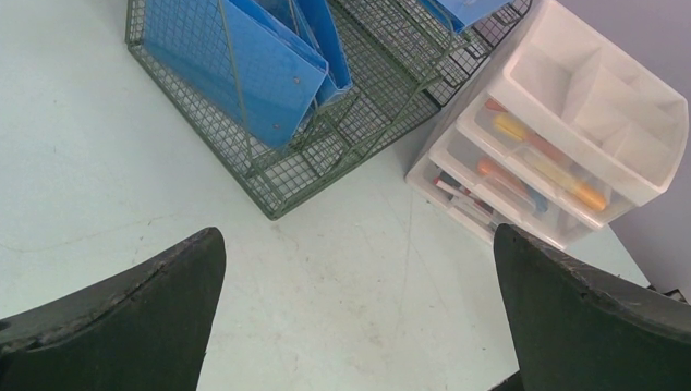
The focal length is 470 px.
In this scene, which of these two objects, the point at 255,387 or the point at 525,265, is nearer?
the point at 525,265

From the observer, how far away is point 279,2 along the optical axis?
51.9 cm

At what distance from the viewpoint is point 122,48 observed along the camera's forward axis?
1.963 ft

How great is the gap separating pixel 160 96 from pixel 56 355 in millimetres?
569

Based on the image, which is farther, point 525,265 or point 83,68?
point 83,68

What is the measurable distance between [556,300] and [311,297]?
44.8 centimetres

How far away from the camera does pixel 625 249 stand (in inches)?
31.59

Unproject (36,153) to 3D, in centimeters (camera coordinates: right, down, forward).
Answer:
(-31.9, -4.4, 49.0)

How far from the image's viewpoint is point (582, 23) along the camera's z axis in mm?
574

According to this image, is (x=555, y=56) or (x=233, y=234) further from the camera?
(x=555, y=56)

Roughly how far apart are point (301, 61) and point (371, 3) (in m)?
0.397

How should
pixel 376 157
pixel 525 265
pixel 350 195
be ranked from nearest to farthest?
pixel 525 265, pixel 350 195, pixel 376 157

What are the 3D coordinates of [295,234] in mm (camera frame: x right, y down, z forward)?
(-58, 46, 563)

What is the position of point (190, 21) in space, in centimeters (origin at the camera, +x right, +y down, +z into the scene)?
(-17.4, -19.6, 52.2)

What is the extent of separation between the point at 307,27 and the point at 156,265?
0.437 metres

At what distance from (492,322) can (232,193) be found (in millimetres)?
371

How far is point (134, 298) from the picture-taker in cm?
9.3

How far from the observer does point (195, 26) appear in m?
0.525

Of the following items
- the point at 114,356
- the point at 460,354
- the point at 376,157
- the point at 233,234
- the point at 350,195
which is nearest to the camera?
the point at 114,356

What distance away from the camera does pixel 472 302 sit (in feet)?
2.025

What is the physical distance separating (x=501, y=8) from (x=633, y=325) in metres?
0.606

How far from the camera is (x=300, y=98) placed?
52.2 cm

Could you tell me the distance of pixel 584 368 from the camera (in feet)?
0.288
